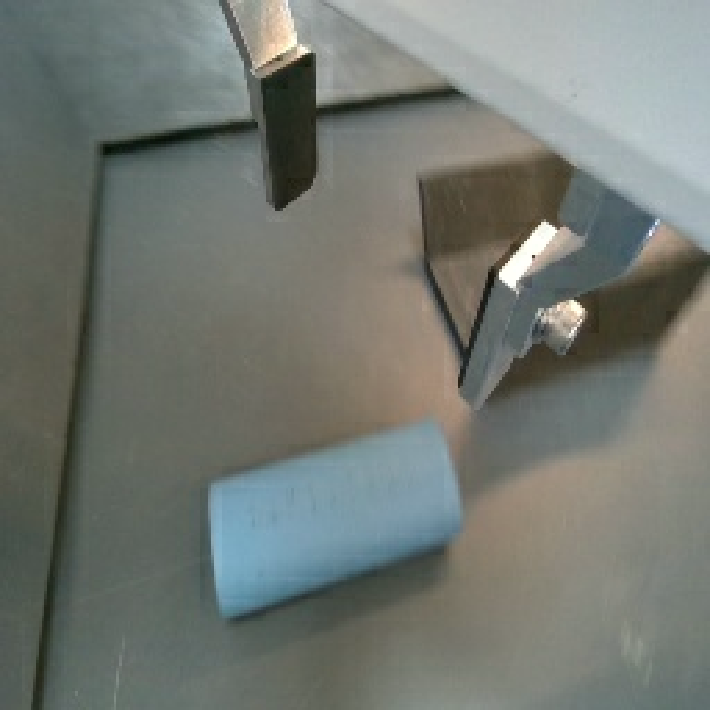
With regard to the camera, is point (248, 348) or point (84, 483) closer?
point (84, 483)

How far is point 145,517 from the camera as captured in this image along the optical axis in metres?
0.198

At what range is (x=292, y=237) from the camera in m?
0.289

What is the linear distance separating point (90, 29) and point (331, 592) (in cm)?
33.4

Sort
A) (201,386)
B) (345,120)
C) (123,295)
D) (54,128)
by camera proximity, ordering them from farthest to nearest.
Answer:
(345,120), (54,128), (123,295), (201,386)

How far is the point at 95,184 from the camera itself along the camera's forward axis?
12.08 inches

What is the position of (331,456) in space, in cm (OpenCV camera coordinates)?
(-0.7, 3.2, 18.7)

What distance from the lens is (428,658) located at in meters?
0.174

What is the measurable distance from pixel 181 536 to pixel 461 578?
125 millimetres

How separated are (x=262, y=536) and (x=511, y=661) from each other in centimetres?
10.8

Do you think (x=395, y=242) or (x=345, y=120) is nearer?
(x=395, y=242)

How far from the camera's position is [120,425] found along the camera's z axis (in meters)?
0.219

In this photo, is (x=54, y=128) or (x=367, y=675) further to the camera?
(x=54, y=128)

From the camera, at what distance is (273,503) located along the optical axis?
173 mm

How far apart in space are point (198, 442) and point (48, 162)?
177 millimetres

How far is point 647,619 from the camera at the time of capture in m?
0.183

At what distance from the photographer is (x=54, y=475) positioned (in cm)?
19.5

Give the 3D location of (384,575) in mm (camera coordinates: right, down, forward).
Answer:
(16, 71, 189)

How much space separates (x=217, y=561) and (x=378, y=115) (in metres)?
0.301

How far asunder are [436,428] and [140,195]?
0.244 m

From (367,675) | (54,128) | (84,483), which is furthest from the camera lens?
(54,128)

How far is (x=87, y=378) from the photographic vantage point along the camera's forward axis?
0.232m

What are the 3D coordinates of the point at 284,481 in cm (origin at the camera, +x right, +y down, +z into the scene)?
(-2.6, 3.8, 17.9)
